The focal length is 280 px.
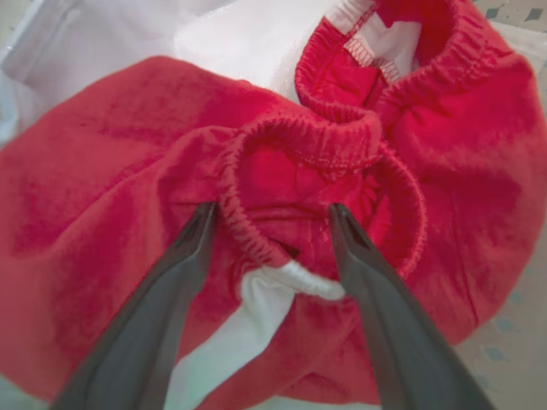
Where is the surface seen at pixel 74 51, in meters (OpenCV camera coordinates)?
(-0.082, -0.063, 0.107)

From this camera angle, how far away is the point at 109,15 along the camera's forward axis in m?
0.115

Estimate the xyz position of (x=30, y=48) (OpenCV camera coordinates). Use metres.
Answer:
(-0.088, -0.056, 0.092)

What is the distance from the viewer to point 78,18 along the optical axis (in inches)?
4.05

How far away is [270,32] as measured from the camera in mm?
149

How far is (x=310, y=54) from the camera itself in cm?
13.8

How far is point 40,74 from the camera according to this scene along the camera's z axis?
0.323 feet

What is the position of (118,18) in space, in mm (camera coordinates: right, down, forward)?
(-71, -85, 119)

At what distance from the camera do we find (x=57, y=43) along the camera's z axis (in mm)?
100

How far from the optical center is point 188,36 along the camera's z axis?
0.475ft

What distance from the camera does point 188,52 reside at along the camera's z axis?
14.4 centimetres

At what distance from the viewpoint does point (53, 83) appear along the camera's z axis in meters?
0.104
